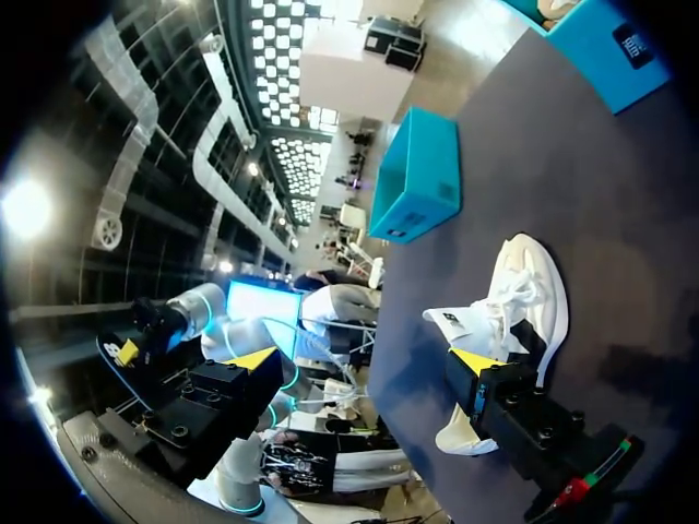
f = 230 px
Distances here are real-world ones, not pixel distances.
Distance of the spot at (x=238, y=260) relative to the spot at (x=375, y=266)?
About 18.4 feet.
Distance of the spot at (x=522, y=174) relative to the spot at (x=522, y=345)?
About 0.9 feet.
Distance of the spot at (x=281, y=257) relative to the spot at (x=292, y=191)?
About 7.4 feet.
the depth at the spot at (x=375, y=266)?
About 9.2 feet.
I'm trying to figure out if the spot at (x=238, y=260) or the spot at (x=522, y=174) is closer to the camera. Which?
The spot at (x=522, y=174).
